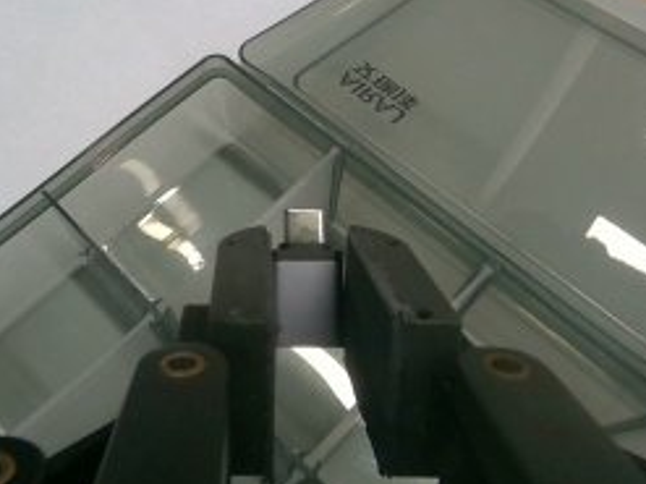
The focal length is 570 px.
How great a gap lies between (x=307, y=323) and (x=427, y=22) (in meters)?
0.164

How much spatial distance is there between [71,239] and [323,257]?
10.6cm

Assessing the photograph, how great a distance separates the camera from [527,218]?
0.190 meters

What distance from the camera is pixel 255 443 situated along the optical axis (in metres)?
0.076

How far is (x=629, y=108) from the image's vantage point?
212 mm

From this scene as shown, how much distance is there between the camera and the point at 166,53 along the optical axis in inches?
8.54

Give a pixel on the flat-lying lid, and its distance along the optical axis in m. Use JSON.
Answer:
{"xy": [540, 132], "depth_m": 0.206}

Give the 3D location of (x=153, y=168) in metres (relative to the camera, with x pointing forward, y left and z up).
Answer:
(0.177, 0.055, 0.023)

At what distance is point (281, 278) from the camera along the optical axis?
0.096 m

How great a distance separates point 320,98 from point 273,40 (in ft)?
0.091

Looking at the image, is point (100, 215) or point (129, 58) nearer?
point (100, 215)

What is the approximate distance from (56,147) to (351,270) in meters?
0.149

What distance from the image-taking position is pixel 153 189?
7.31 inches

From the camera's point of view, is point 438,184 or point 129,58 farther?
point 129,58

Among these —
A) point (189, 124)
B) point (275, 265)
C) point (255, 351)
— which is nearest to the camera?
point (255, 351)

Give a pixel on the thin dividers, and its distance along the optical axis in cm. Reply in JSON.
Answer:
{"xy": [328, 181], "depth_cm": 16.1}

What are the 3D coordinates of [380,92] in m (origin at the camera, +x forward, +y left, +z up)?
(0.200, -0.019, 0.051)

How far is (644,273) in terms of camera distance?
185 millimetres

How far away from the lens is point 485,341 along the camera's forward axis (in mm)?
171
